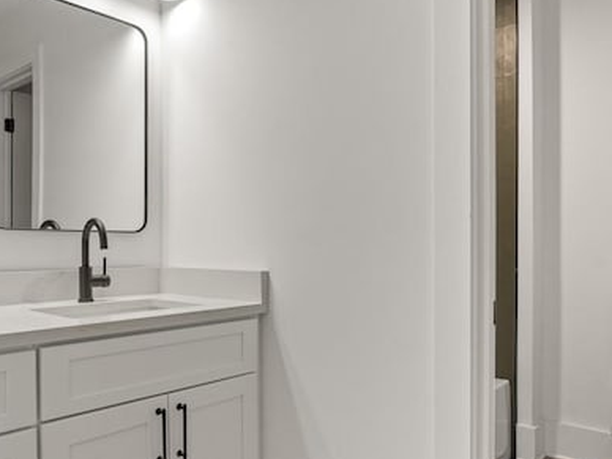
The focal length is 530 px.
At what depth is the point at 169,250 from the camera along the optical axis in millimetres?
2002

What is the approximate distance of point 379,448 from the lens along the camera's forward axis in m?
1.37

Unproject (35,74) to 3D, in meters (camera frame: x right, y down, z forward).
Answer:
(-0.88, -0.50, 1.72)

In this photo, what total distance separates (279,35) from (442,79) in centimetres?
59

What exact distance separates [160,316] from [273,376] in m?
0.46

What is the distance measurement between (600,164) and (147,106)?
6.83ft

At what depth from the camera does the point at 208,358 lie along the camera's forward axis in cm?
148

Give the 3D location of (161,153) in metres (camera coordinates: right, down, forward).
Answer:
(-0.56, -0.29, 2.06)

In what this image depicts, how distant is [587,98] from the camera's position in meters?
2.69

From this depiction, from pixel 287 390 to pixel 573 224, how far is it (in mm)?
1822

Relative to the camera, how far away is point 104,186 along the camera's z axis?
188 centimetres

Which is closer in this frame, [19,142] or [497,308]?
[19,142]

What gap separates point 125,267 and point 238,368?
628 millimetres

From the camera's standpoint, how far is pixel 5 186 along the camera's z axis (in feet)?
5.30

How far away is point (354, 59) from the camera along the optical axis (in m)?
1.49

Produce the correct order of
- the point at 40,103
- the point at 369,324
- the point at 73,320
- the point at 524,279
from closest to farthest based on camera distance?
the point at 73,320
the point at 369,324
the point at 40,103
the point at 524,279

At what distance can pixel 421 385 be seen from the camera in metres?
1.31

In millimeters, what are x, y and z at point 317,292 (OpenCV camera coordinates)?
(32, 186, 1528)

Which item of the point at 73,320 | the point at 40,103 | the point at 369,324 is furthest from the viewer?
the point at 40,103

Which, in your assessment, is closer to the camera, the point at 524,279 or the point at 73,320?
the point at 73,320

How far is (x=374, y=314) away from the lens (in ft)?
4.63

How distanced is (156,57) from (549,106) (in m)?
1.90

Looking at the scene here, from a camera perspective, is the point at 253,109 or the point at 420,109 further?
the point at 253,109
